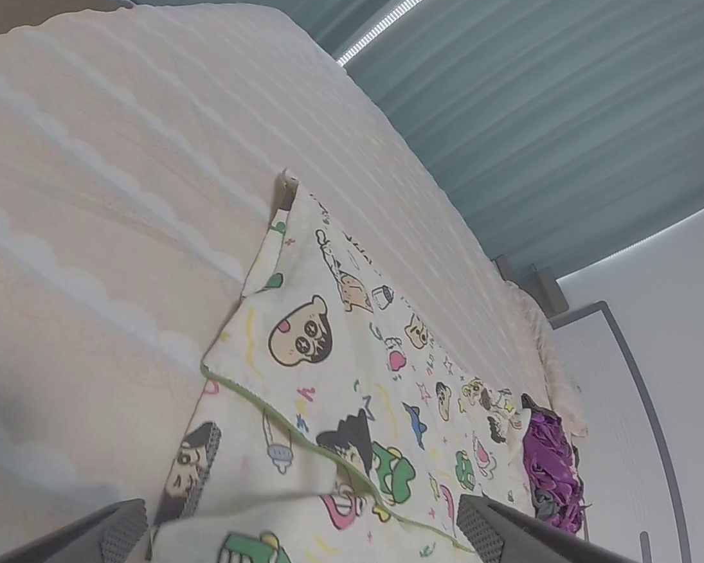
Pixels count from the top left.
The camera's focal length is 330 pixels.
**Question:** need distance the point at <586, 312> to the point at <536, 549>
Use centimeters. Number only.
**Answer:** 214.7

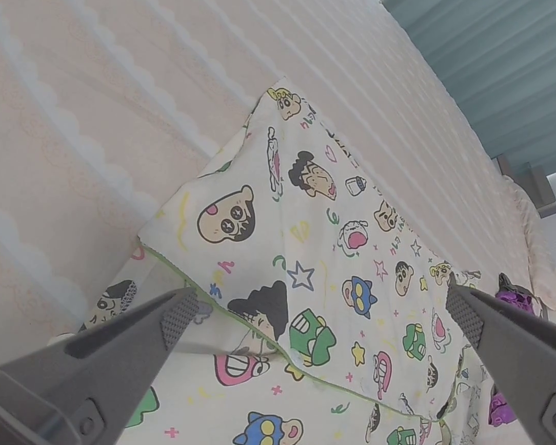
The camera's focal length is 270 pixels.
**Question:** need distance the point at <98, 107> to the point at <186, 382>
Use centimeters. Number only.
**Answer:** 20.2

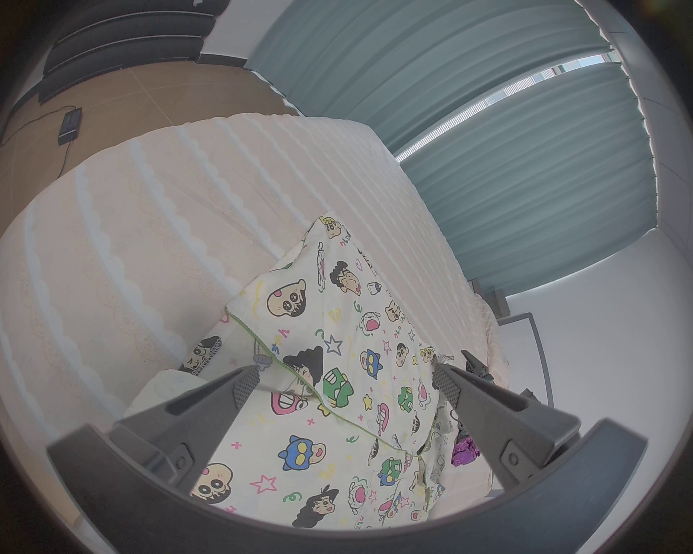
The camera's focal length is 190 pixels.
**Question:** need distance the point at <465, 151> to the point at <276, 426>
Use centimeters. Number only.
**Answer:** 163.3

